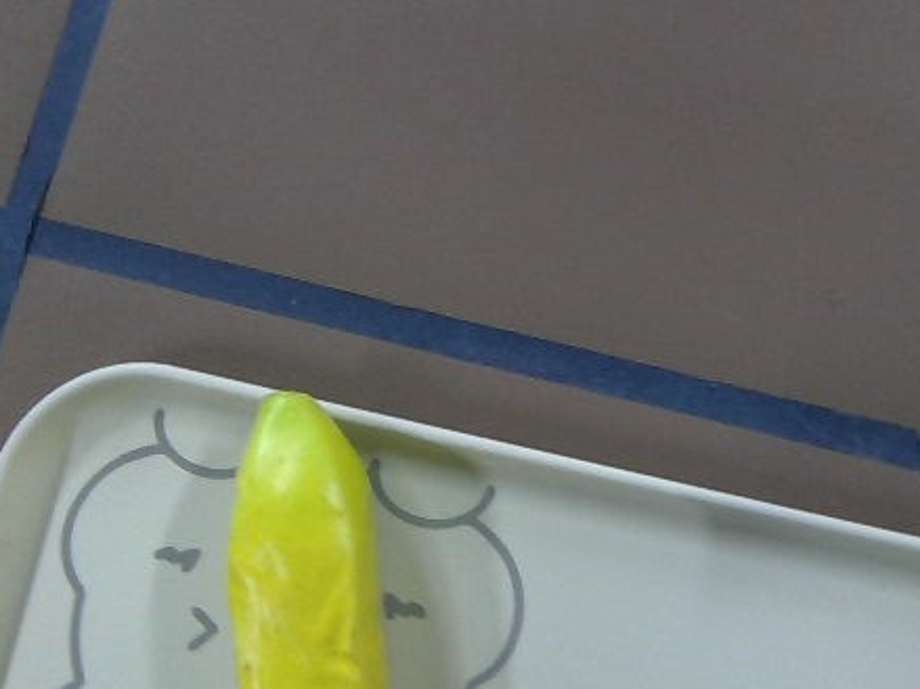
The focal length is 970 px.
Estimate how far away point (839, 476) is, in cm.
23.3
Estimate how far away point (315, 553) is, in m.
0.200
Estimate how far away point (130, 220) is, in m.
0.244
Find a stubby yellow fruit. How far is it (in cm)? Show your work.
Location: (304, 589)
Opposite edges: (232, 600), (378, 587)
Apparent size = √((378 − 232)² + (600 − 587)²) = 147 px
Actual size ≈ 3.1 cm
Distance = focal length × actual size / apparent size = 970 × 3.1 / 147 = 20.5 cm
